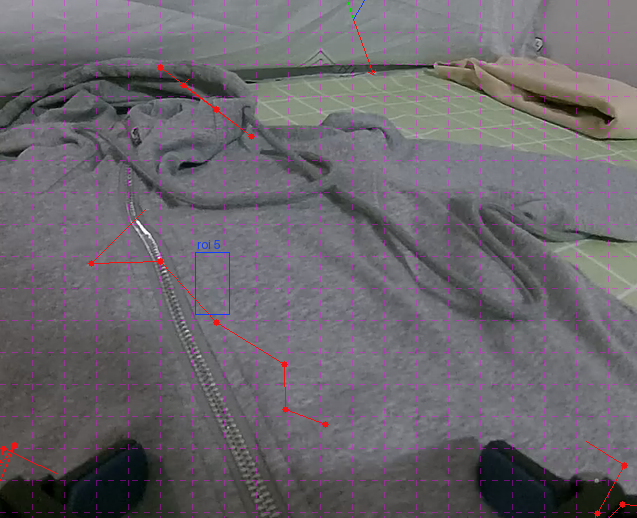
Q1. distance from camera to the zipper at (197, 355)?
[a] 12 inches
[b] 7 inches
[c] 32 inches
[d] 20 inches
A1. b

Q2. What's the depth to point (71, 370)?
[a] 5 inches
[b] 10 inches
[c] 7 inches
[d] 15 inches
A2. c

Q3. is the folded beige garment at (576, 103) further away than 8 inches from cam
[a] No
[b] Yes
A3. b

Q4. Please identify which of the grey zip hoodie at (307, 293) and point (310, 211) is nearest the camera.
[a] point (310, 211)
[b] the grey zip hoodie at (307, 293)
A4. b

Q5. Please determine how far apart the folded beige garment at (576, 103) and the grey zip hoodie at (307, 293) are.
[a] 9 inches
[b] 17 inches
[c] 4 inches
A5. b

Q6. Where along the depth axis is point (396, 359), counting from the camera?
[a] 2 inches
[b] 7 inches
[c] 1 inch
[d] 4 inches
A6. b

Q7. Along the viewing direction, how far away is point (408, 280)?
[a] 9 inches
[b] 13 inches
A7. a

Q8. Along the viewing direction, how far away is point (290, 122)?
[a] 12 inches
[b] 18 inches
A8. b

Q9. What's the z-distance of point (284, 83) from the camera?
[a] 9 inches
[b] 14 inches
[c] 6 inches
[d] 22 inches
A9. d

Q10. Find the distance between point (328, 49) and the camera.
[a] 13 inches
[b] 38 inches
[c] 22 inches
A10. c

